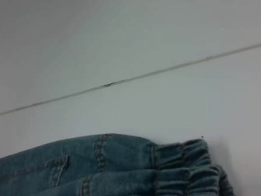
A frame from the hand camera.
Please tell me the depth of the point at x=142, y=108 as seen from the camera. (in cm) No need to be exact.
36 centimetres

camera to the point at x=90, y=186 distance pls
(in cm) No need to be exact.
27 centimetres

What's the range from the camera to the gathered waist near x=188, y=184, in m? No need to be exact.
0.22 metres

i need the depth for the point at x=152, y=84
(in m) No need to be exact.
0.38 metres

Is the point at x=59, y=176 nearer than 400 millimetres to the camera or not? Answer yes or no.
yes

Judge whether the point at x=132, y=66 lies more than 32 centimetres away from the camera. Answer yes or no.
yes

